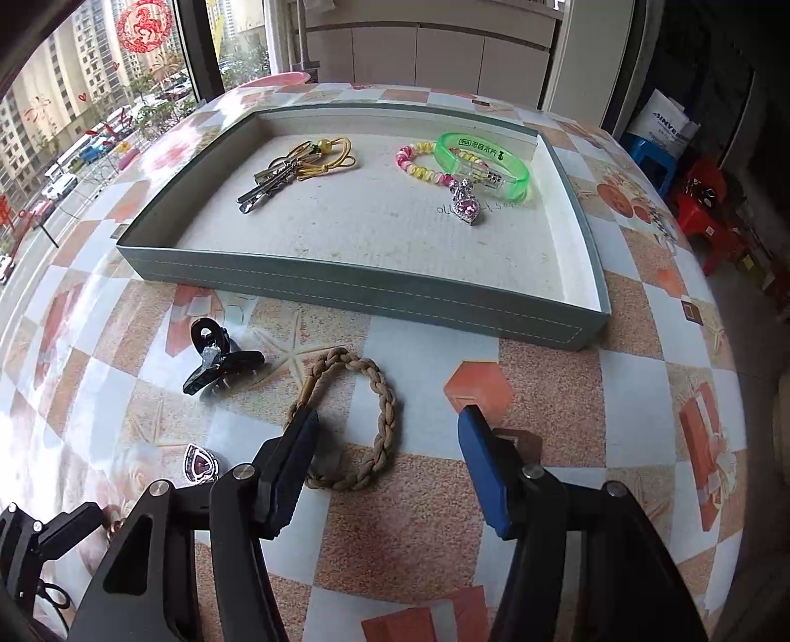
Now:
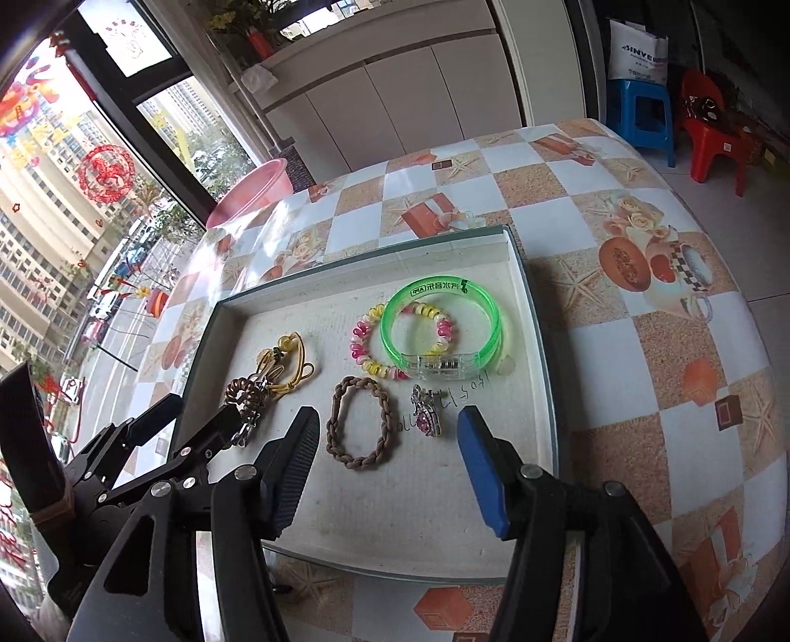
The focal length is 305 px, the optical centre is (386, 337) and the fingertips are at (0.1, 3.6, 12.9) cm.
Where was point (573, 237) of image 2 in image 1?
[580, 172]
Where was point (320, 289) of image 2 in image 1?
[364, 125]
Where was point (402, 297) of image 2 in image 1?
[450, 140]
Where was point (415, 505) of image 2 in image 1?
[453, 266]
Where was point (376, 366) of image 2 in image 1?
[422, 170]
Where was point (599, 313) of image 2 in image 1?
[595, 212]
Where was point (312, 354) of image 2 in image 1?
[350, 158]
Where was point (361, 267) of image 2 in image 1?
[412, 117]
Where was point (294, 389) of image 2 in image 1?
[327, 173]
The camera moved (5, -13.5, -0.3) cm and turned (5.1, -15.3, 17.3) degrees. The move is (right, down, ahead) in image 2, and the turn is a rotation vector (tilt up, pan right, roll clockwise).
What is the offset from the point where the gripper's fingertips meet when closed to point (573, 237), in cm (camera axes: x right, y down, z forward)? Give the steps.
In image 1: (580, 172)
Lens distortion: too large to triangulate
Estimated depth ≈ 20.1 cm
Right of the camera ≈ 15.0 cm
Down from the camera ≈ -8.0 cm
From the fingertips = (right, down, depth) - fingertips = (15.0, -8.0, 20.1) - (0.1, 3.6, 12.9) = (14.9, -11.6, 7.2) cm
Between the fingers? no
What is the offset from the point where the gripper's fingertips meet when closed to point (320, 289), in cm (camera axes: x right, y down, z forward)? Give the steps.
In image 1: (364, 125)
Lens distortion: too large to triangulate
Estimated depth ≈ 26.4 cm
Right of the camera ≈ -5.9 cm
Down from the camera ≈ -4.3 cm
From the fingertips = (right, down, depth) - fingertips = (-5.9, -4.3, 26.4) - (0.1, 3.6, 12.9) = (-6.0, -7.9, 13.5) cm
Between the fingers? no
